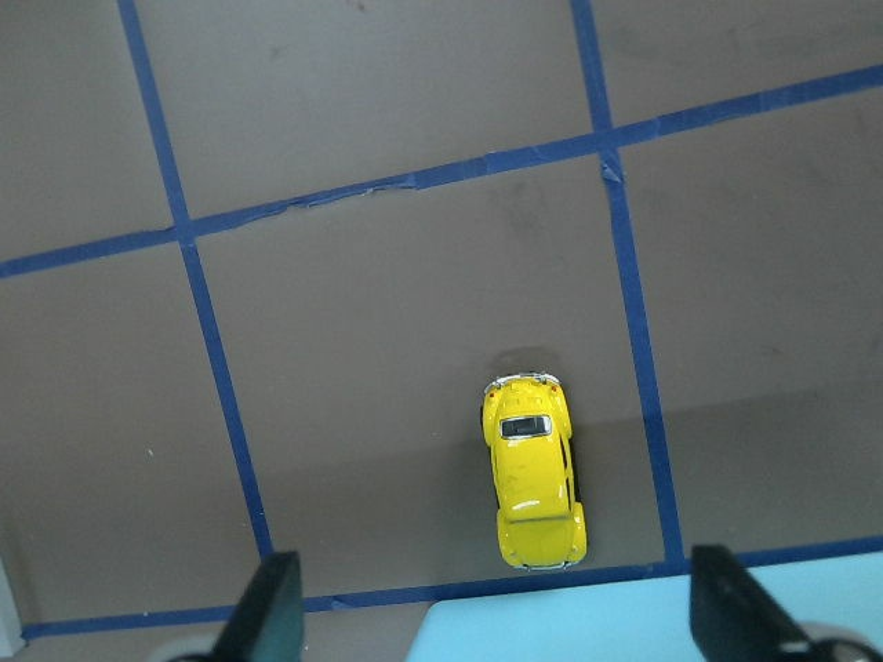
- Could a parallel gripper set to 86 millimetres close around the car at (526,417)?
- yes
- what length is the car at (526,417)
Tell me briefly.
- 106 millimetres, roughly.
